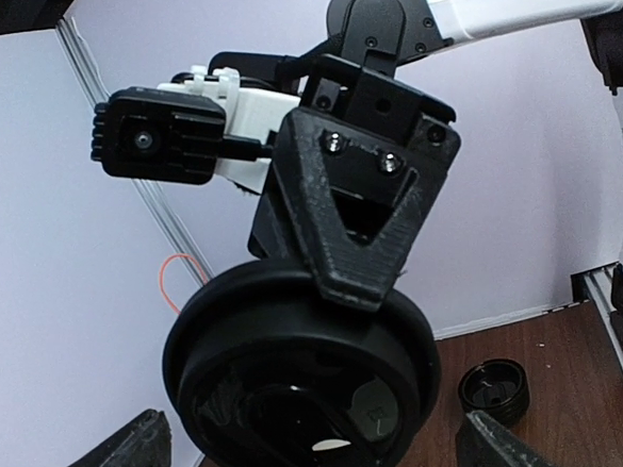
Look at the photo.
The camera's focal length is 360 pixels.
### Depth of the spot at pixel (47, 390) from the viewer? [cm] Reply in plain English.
I'd estimate 42.1 cm.

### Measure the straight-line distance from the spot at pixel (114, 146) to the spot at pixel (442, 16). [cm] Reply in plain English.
roughly 18.8 cm

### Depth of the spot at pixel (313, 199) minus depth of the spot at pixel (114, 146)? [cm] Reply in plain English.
-2.8 cm.

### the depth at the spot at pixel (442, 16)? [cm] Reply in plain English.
Approximately 17.6 cm.

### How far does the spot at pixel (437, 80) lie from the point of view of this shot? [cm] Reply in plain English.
Somewhere near 46.5 cm.

